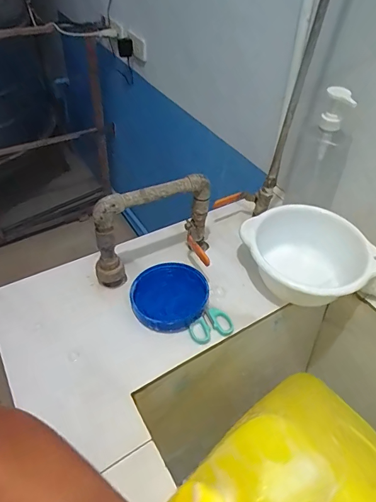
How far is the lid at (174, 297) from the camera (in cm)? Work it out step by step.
Edge pixels: (129, 297), (208, 297)
Real size ≈ 12.8 cm
Apparent size = 208 − 129 = 79 px
Focal length ≈ 380 px
Distance = focal length × real size / apparent size = 380 × 12.8 / 79 = 61.6 cm
